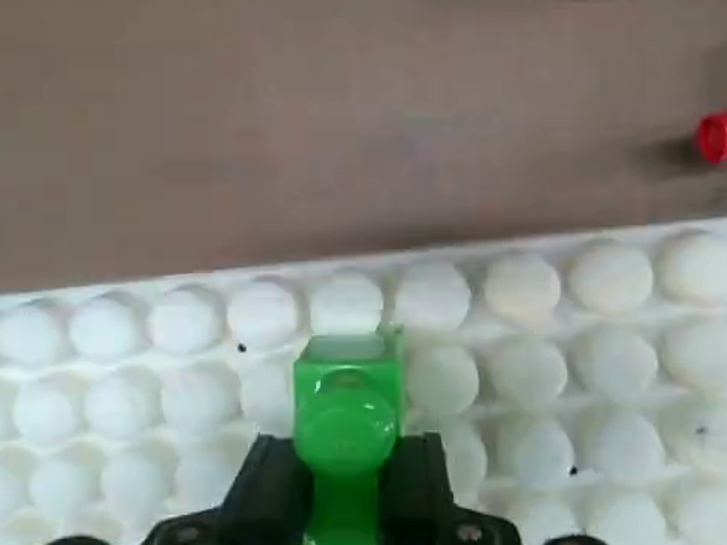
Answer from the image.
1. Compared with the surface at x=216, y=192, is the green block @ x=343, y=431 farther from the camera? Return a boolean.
False
